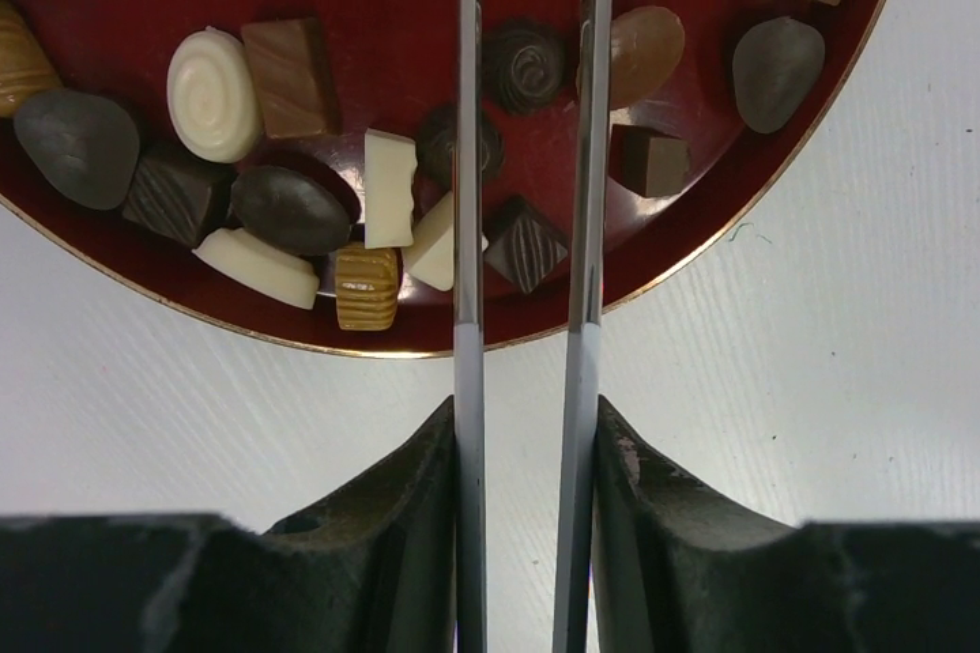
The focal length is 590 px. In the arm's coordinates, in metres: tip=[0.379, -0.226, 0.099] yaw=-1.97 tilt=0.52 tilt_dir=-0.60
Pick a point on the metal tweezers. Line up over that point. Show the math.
Metal tweezers: at (583, 347)
Going straight down, the gripper lands at: (506, 308)
Error right in the image ~ 0.008 m
Error up in the image ~ 0.027 m (as if seen from straight overhead; perspective puts the point's pixel below the landing spot)
Image right, in the arm's axes = (cos(yaw), sin(yaw)) = (cos(-1.97), sin(-1.97)) = (-0.389, -0.921)
Image up, in the arm's axes = (-sin(yaw), cos(yaw)) = (0.921, -0.389)
Move = error right * image right + error up * image up = 0.008 * (-0.389, -0.921) + 0.027 * (0.921, -0.389) = (0.022, -0.018) m
New position = tip + move = (0.379, -0.226) + (0.022, -0.018) = (0.401, -0.244) m
Distance to move = sqrt(0.022**2 + (-0.018)**2) = 0.028 m
Lined up to begin with (within 0.02 m)? 0.028 >= 0.02, so no
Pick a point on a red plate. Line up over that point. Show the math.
Red plate: at (110, 41)
Going straight down, the gripper lands at: (506, 308)
Error right in the image ~ -0.118 m
Error up in the image ~ 0.089 m
Image right, in the arm's axes = (cos(yaw), sin(yaw)) = (cos(-1.97), sin(-1.97)) = (-0.389, -0.921)
Image up, in the arm's axes = (-sin(yaw), cos(yaw)) = (0.921, -0.389)
Move = error right * image right + error up * image up = -0.118 * (-0.389, -0.921) + 0.089 * (0.921, -0.389) = (0.128, 0.074) m
New position = tip + move = (0.379, -0.226) + (0.128, 0.074) = (0.507, -0.152) m
Distance to move = sqrt(0.128**2 + 0.074**2) = 0.148 m
Lined up to begin with (within 0.02 m)? 0.148 >= 0.02, so no
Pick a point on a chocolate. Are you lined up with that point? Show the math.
Chocolate: at (286, 55)
Going straight down, the gripper lands at: (506, 308)
Error right in the image ~ -0.063 m
Error up in the image ~ 0.084 m
Image right, in the arm's axes = (cos(yaw), sin(yaw)) = (cos(-1.97), sin(-1.97)) = (-0.389, -0.921)
Image up, in the arm's axes = (-sin(yaw), cos(yaw)) = (0.921, -0.389)
Move = error right * image right + error up * image up = -0.063 * (-0.389, -0.921) + 0.084 * (0.921, -0.389) = (0.102, 0.025) m
New position = tip + move = (0.379, -0.226) + (0.102, 0.025) = (0.481, -0.201) m
Distance to move = sqrt(0.102**2 + 0.025**2) = 0.105 m
Lined up (within 0.02 m)? 0.105 >= 0.02, so no
